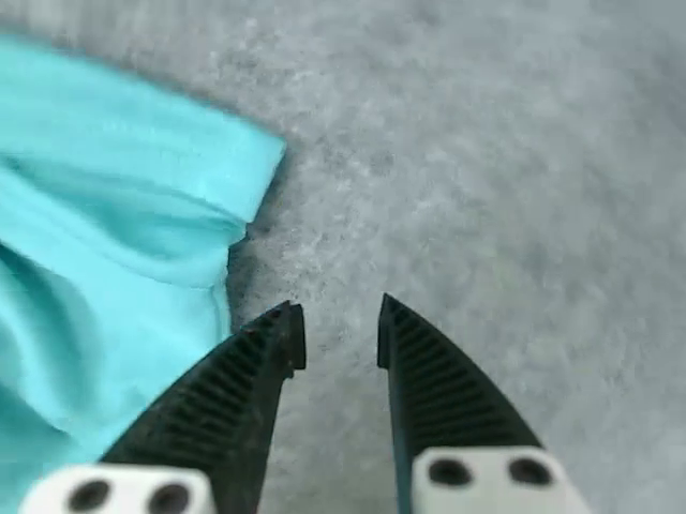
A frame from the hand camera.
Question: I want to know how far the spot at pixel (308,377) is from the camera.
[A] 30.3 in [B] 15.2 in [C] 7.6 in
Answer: [C] 7.6 in

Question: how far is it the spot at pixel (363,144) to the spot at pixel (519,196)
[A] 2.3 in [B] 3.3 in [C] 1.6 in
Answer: [A] 2.3 in

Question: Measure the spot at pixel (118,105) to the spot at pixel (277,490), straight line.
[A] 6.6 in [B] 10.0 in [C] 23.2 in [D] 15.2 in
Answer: [A] 6.6 in

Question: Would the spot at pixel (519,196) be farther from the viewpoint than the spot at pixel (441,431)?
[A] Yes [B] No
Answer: [A] Yes

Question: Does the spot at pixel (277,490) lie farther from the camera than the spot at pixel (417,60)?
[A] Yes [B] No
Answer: [A] Yes

